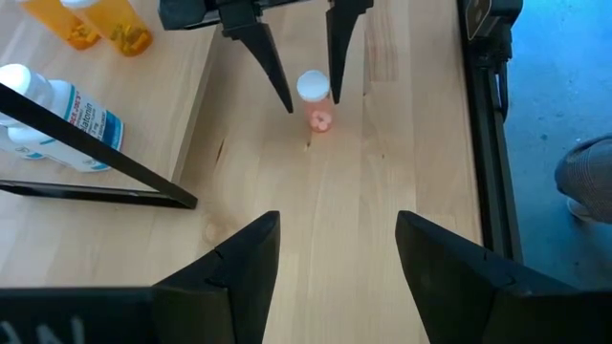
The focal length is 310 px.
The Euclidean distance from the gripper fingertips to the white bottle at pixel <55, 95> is 0.22 meters.
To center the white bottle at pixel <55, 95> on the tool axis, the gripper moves 0.18 meters to the left and 0.04 meters up.
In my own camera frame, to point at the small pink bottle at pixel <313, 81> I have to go up.
